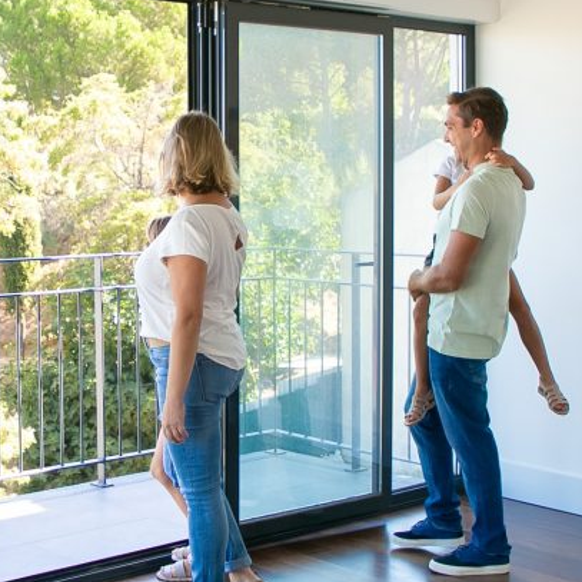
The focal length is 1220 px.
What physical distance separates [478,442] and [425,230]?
4.53 feet

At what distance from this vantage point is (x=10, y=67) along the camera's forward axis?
10.1m

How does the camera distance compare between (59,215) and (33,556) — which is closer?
(33,556)

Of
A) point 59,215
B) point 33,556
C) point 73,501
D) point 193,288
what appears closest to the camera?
point 193,288

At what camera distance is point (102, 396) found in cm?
579

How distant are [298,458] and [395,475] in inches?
25.2

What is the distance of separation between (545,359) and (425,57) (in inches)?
59.5

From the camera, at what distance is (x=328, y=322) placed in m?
4.90

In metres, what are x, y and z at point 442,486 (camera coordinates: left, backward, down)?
(-0.57, -4.60, 0.74)

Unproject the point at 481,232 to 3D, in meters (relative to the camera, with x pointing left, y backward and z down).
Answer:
(-0.62, -4.05, -0.19)

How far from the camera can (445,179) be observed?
4.58m

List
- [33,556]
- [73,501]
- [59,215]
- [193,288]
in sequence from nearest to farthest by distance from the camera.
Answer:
[193,288] → [33,556] → [73,501] → [59,215]

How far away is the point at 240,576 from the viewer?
3.88 metres

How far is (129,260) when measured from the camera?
993 centimetres

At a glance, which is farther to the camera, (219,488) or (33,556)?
(33,556)

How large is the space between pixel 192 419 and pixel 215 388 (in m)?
0.11

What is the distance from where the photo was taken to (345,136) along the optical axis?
4.87 metres

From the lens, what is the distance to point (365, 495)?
5004 millimetres

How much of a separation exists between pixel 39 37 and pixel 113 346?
2.91m

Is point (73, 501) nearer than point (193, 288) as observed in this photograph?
No

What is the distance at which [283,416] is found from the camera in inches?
187

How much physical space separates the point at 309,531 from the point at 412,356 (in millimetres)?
978

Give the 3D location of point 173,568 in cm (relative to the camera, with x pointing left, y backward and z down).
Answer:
(40, -415, 96)
